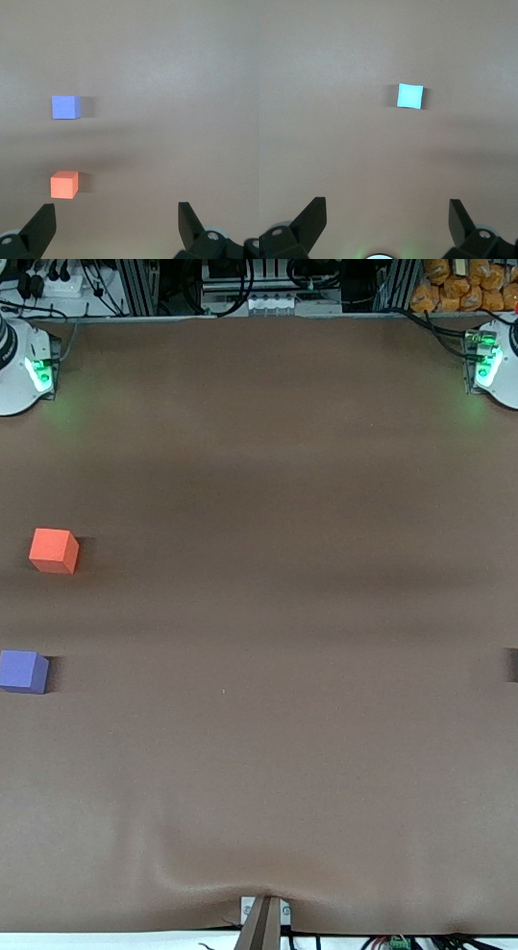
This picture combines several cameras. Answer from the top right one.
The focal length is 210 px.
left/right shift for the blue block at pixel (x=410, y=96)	Right by 1.3 inches.
